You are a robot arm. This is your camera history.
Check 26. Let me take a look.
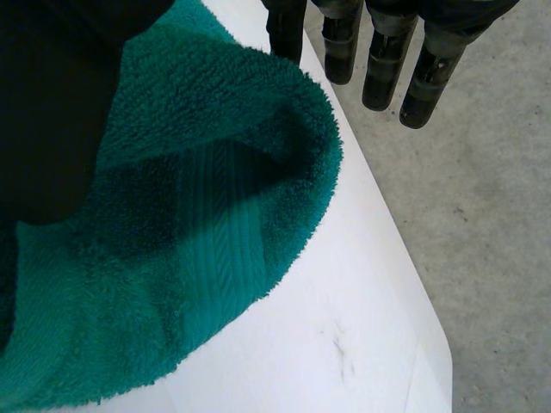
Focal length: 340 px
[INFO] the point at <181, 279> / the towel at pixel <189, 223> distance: 2.6 cm.
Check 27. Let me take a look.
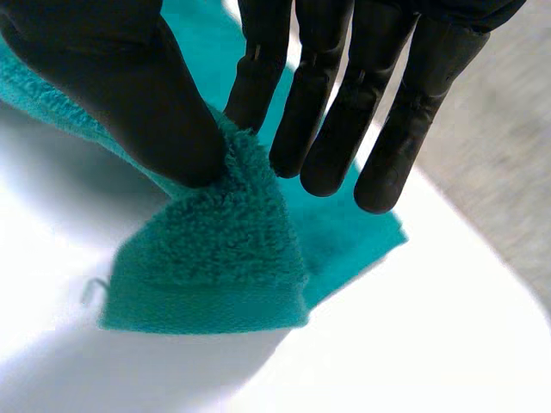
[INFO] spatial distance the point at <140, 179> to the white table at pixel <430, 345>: 28.2 cm.
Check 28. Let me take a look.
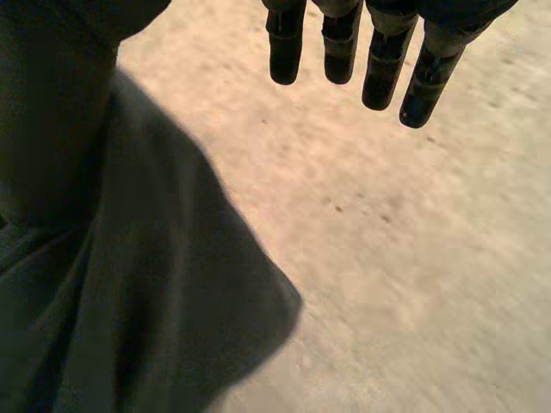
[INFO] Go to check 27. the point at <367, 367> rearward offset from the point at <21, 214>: 7.0 cm.
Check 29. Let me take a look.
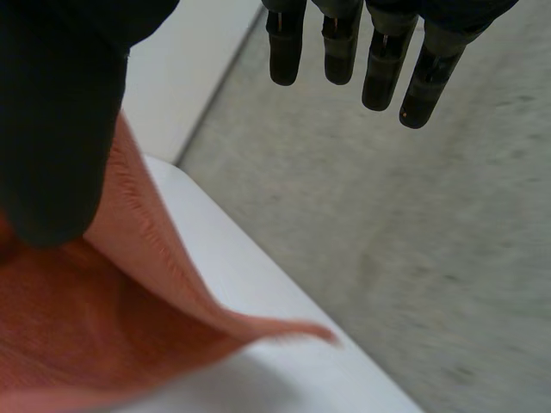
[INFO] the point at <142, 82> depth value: 77.3 cm.
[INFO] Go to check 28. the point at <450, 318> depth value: 49.8 cm.
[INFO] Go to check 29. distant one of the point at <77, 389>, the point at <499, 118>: The point at <499, 118>.
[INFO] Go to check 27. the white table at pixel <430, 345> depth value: 30.2 cm.
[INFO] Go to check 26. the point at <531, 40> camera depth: 48.7 cm.
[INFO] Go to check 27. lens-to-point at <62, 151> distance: 20.9 cm.
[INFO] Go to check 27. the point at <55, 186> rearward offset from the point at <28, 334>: 4.8 cm.
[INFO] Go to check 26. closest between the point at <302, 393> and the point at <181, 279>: The point at <181, 279>.
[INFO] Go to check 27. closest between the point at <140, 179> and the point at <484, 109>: The point at <140, 179>.
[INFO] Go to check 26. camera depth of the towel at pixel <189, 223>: 15.3 cm.
